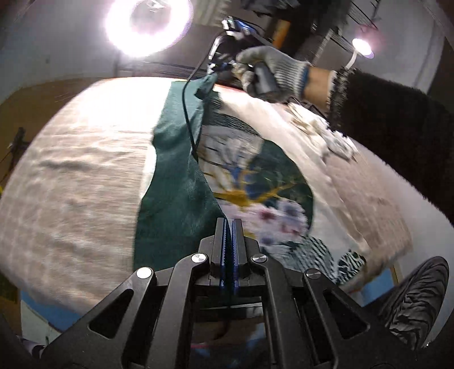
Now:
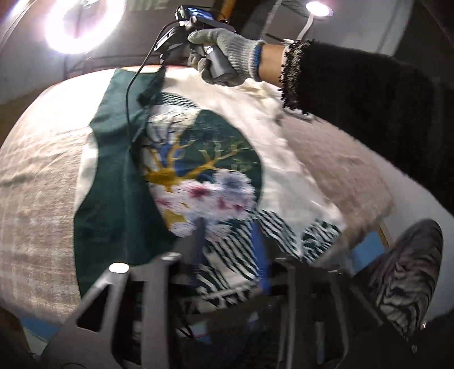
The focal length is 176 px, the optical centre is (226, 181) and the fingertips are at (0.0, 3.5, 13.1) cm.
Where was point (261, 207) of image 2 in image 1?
[312, 234]
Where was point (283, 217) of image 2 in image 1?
[326, 244]
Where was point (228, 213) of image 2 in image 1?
[288, 236]
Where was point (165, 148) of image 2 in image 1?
[236, 170]
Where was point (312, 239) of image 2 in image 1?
[345, 265]
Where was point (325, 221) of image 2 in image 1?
[356, 252]
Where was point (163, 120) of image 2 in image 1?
[234, 144]
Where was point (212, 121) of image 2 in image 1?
[274, 153]
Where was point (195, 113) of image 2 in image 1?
[260, 142]
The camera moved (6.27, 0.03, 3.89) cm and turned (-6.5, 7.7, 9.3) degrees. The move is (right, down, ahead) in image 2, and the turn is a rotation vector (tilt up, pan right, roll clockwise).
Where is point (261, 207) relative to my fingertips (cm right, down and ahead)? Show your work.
In image 1: (312, 234)
Lens distortion: too large to triangulate
Depth by eye ≈ 22.8 cm
Right of the camera = (x − centre x) × depth ÷ focal length = (261 − 226) × 22.8 ÷ 176 = 4.5 cm
Down from the camera = (y − centre y) × depth ÷ focal length = (207 − 181) × 22.8 ÷ 176 = 3.4 cm
From the fingertips = (right, down, depth) − fingertips = (4.5, 3.4, 22.8) − (0.0, 3.5, 13.1) = (4.5, -0.1, 9.7) cm
Between the fingers? no
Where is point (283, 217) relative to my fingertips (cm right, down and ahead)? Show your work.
In image 1: (326, 244)
Lens distortion: too large to triangulate
Depth by eye ≈ 22.6 cm
Right of the camera ≈ 7.7 cm
Down from the camera ≈ 4.9 cm
From the fingertips = (right, down, depth) − fingertips = (7.7, 4.9, 22.6) − (0.0, 3.5, 13.1) = (7.7, 1.4, 9.5) cm
Between the fingers? no
